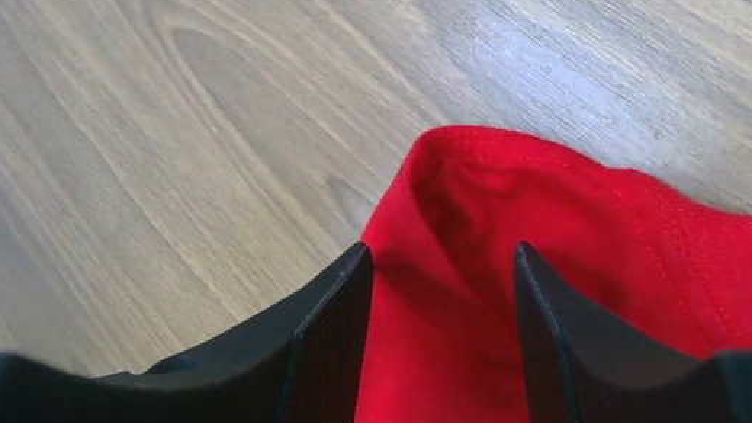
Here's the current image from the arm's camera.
Query: Am I, at my fingertips, closer than 3 centimetres to the red cloth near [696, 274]?
Result: No
